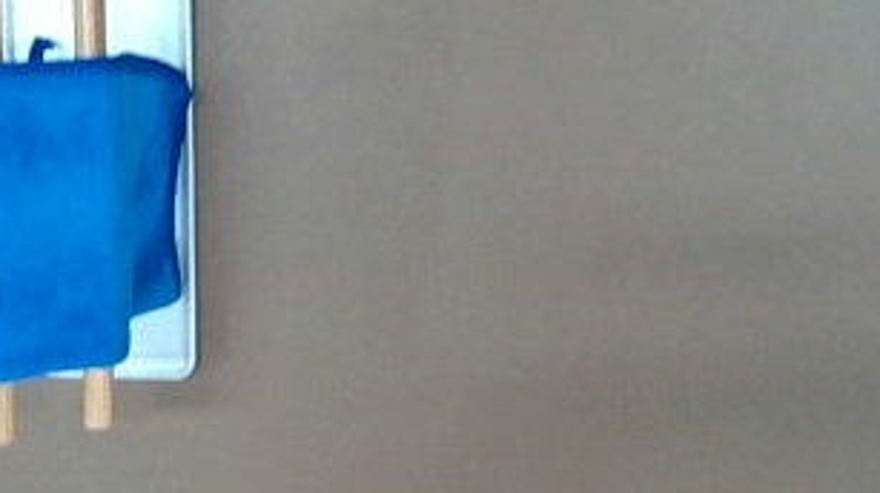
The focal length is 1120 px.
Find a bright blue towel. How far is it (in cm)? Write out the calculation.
Pixel: (70, 147)
Edges: (73, 60), (86, 364)
Span in pixels = √((86 − 73)² + (364 − 60)²) = 304 px
Actual span ≈ 14.6 cm
Distance = focal length × actual span / span in pixels = 1120 × 14.6 / 304 = 53.8 cm
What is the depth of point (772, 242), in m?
0.641
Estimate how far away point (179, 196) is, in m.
0.639
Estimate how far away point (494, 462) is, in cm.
66.3
